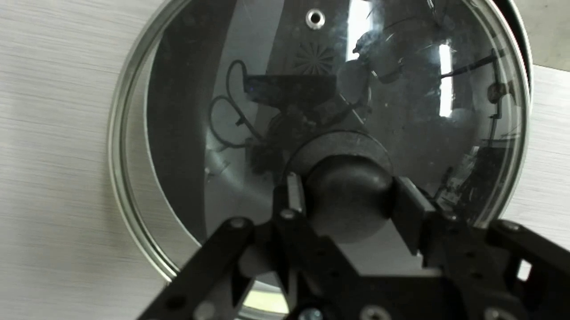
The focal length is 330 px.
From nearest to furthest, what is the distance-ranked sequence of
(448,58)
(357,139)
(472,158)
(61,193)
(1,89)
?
(357,139) → (448,58) → (472,158) → (1,89) → (61,193)

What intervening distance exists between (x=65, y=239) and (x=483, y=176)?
0.380 metres

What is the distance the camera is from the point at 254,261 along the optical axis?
11.4 cm

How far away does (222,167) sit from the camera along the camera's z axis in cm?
20.1

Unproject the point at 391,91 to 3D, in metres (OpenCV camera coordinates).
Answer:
(0.062, -0.041, 0.193)

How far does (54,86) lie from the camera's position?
287 millimetres

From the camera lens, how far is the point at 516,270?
4.59 inches

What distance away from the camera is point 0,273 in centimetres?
34.1

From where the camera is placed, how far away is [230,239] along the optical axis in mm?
108

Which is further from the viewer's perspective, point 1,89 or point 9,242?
point 9,242

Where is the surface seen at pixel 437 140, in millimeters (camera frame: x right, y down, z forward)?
(95, -13, 206)

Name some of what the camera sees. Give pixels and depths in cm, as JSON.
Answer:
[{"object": "lid", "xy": [178, 115], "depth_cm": 19.4}]

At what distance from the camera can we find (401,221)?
0.153 m

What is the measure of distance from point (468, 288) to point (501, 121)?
0.162 meters

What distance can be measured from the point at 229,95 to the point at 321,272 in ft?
0.423

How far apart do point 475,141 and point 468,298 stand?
0.523ft

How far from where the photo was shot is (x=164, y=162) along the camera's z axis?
20.2cm

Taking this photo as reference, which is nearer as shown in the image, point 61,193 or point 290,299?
point 290,299
